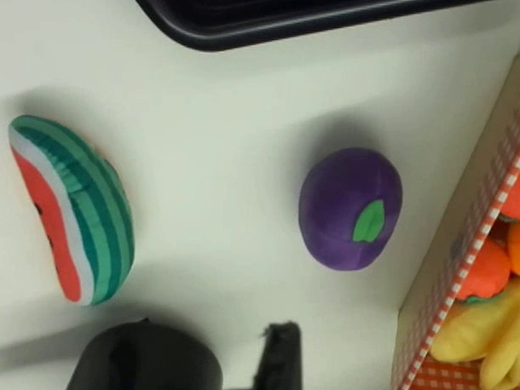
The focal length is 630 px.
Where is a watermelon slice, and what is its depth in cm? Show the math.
Position in the image: (81, 209)
Edge pixels: (49, 120), (113, 295)
Span in pixels = sqrt((113 - 49)^2 + (295 - 120)^2) = 186 px
Physical span: about 11.7 cm
Distance = focal length * physical span / span in pixels = 630 * 11.7 / 186 = 39.6 cm
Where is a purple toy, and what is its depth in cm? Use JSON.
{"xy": [344, 209], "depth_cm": 36.7}
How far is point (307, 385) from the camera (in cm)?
54.8
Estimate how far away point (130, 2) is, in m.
0.356
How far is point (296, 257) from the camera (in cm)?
47.0
